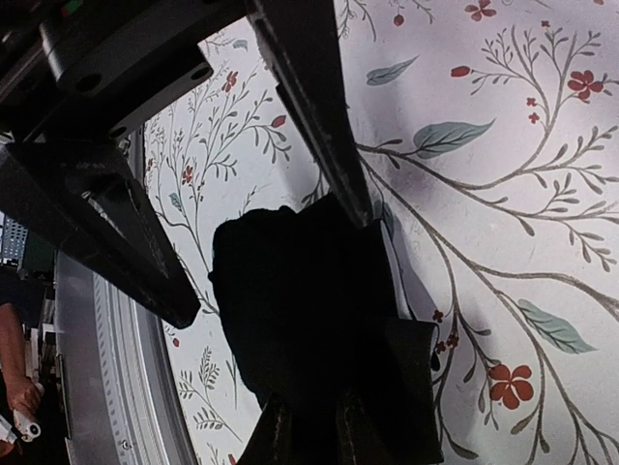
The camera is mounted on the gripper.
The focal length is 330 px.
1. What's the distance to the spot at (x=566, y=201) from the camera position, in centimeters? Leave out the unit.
8.1
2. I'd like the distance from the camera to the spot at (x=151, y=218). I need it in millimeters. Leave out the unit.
113
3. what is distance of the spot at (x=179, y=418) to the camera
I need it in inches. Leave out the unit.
8.5
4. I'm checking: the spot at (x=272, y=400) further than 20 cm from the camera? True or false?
False
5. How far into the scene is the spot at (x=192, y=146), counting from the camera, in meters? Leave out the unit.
0.237
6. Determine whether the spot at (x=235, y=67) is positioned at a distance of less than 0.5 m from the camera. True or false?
True
